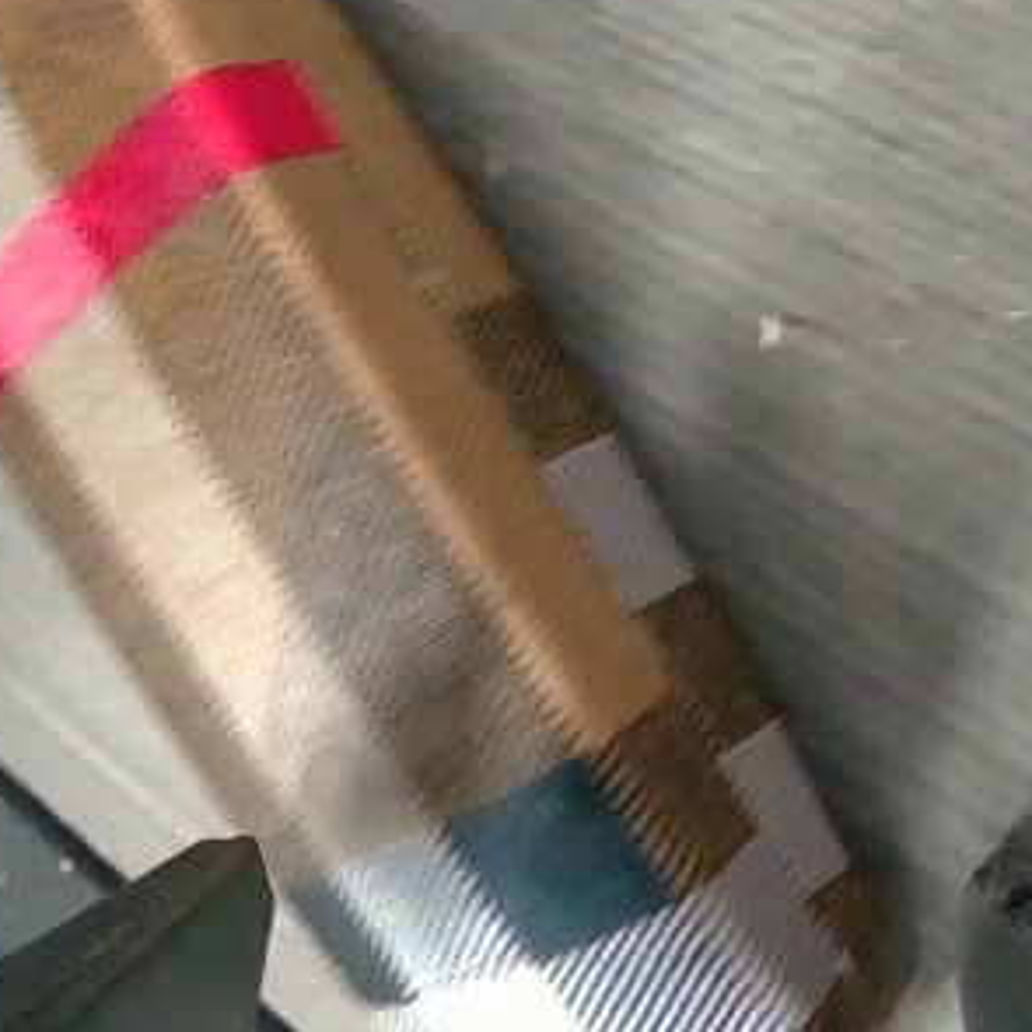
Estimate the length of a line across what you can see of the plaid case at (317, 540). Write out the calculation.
True size ≈ 5.7 cm
Edges: (126, 663), (577, 375)
Size in the image = √((577 - 126)² + (663 - 375)²) = 535 px
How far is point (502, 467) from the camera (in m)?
0.138
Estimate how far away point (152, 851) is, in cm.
27.9
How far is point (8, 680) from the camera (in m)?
0.284
